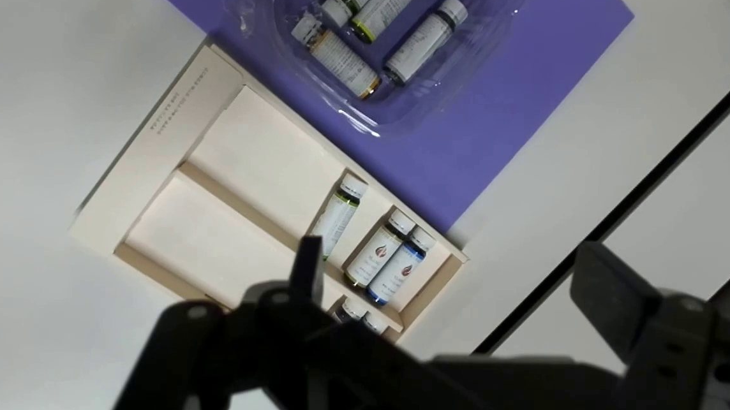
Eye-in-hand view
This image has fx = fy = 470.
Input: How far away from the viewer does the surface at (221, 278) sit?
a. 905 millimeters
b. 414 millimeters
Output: b
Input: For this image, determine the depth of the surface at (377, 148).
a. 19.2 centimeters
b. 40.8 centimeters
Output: b
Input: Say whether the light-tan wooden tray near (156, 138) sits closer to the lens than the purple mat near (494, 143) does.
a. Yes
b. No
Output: a
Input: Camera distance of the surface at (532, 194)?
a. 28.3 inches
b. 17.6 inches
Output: b
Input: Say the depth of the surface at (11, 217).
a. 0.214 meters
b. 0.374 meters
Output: b
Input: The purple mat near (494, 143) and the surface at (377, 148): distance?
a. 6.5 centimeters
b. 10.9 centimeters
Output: b
